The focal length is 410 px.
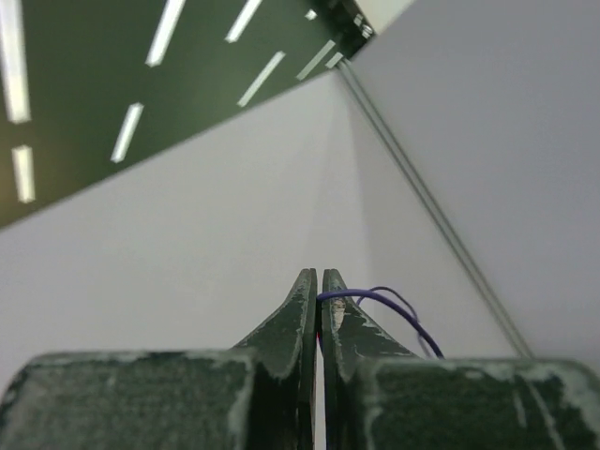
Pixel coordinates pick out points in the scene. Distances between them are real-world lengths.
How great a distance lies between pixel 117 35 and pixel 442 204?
166.4cm

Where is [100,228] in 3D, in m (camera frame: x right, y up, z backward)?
(-0.303, -0.005, -0.636)

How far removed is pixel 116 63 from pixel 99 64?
0.072 meters

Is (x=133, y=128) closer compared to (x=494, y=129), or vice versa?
(x=494, y=129)

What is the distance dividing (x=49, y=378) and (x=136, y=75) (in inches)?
90.66

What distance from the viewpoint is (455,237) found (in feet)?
3.343

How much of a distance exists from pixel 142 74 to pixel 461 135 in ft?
5.725

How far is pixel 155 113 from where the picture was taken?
7.610 ft

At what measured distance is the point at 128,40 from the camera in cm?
190.4

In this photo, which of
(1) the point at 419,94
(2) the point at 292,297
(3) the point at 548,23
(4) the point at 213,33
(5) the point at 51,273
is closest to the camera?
(2) the point at 292,297

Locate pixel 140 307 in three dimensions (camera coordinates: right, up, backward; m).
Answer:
(-0.243, -0.125, -0.633)

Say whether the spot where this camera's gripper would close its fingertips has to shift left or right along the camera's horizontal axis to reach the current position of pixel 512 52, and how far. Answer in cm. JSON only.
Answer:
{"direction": "right", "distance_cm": 38.5}

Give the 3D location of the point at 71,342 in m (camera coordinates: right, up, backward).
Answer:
(-0.318, -0.165, -0.583)

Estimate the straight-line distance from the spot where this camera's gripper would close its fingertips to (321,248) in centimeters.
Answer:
67.7

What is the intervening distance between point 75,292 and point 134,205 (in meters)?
0.156

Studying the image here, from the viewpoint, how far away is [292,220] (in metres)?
0.808

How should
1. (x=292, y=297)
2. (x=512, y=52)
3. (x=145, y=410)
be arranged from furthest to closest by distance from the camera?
1. (x=512, y=52)
2. (x=292, y=297)
3. (x=145, y=410)

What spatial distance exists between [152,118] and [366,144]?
1.738 metres

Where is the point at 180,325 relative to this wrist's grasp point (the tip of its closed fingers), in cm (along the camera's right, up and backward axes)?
(-19.6, -14.1, -50.5)

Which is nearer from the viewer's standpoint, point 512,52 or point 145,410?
point 145,410

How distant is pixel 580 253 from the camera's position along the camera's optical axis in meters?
0.822

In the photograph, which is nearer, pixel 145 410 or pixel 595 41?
pixel 145 410

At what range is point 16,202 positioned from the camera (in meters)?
2.148

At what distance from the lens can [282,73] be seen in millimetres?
2517

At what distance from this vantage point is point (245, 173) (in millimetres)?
781

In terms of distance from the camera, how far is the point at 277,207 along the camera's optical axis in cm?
79.8

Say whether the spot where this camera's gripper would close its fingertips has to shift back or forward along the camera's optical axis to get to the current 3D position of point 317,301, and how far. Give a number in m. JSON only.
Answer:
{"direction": "back", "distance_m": 0.038}
